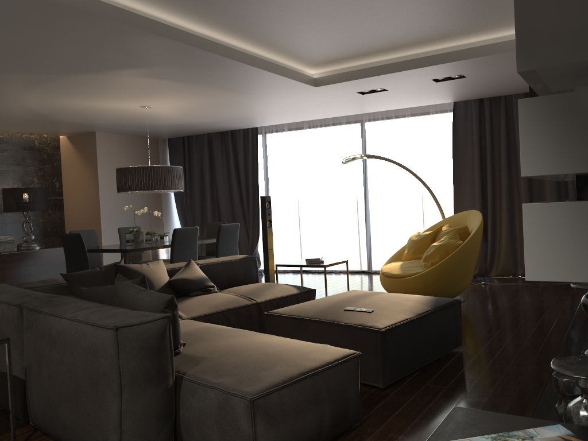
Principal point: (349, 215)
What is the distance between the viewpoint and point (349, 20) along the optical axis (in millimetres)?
4267

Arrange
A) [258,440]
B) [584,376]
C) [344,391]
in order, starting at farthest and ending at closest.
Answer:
[344,391], [258,440], [584,376]

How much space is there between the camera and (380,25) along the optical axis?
4428 millimetres

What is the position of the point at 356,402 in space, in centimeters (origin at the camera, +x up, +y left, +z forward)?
(-92, -3, 249)

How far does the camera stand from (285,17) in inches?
163

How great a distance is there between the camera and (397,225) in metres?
7.96

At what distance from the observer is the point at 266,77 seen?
5.26 metres

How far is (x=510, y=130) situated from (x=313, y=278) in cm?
366

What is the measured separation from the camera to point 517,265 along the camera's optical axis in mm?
7084

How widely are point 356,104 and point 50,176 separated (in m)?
5.37

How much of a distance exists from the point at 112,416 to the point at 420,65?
14.0 ft

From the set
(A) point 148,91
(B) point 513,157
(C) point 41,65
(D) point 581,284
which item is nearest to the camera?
(D) point 581,284

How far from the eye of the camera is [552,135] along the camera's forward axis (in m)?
0.85

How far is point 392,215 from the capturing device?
318 inches

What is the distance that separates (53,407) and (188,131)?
676cm

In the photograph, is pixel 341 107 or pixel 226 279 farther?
pixel 341 107

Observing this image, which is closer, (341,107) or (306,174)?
(341,107)

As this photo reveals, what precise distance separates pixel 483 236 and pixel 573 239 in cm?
644

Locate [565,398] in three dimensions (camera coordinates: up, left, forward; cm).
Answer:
(-66, -77, 181)

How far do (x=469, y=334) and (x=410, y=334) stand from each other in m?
1.20

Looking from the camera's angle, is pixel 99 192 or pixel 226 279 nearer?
pixel 226 279

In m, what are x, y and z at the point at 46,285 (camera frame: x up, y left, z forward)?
(-0.50, 2.18, 3.63)

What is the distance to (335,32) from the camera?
4.55 meters
